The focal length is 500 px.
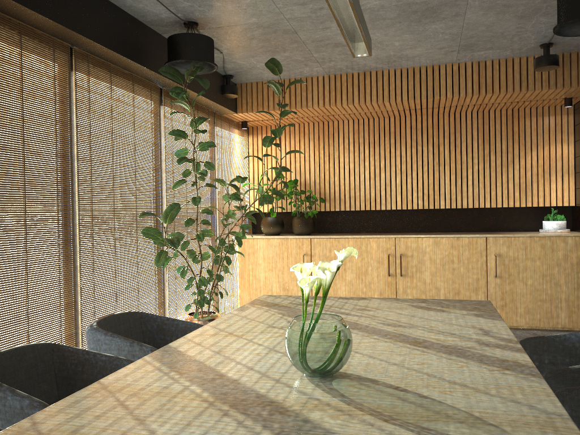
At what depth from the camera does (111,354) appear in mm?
3115

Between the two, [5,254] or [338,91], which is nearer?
[5,254]

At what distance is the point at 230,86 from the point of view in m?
6.69

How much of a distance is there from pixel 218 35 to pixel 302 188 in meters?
3.35

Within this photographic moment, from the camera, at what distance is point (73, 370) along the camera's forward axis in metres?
2.80

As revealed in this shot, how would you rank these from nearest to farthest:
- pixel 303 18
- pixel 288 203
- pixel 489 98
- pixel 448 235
pixel 303 18 → pixel 489 98 → pixel 448 235 → pixel 288 203

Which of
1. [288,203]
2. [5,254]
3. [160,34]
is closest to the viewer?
[5,254]

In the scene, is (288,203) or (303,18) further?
(288,203)

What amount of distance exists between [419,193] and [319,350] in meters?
5.99

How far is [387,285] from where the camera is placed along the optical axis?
7.21 metres

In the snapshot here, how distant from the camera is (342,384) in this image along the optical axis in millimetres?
2034

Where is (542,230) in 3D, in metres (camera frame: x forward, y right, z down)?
(7.01, 3.53, 0.18)

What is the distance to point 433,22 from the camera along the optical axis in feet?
16.4

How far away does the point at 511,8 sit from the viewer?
185 inches

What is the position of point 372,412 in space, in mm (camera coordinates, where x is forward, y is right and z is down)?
(1743, 286, 677)

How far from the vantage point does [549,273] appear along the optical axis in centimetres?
665

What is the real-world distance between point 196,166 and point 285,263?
102 inches

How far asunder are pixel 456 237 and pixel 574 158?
80.4 inches

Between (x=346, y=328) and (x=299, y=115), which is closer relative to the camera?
(x=346, y=328)

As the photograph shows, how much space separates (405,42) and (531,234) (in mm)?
3114

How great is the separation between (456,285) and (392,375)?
519 centimetres

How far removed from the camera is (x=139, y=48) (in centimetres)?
479

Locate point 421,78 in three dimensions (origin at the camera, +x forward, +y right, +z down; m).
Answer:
(6.83, 1.78, -1.89)
